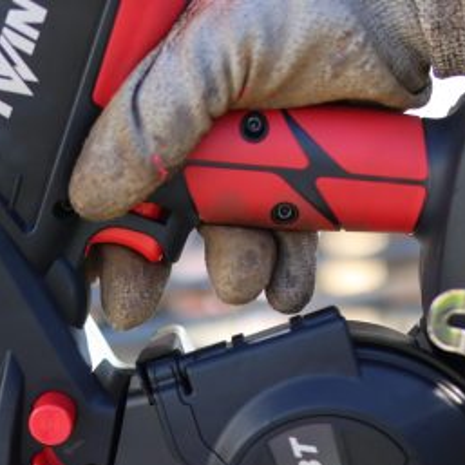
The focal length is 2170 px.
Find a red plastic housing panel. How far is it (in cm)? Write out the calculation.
Position in the image: (313, 170)
Endpoints: (185, 174), (427, 169)
Apparent size = √((427 − 185)² + (174 − 169)²) = 242 px
True size ≈ 9.7 cm
Distance = focal length × true size / apparent size = 2170 × 9.7 / 242 = 87.0 cm
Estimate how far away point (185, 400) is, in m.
0.89
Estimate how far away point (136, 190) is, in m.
0.87
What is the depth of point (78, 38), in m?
0.88
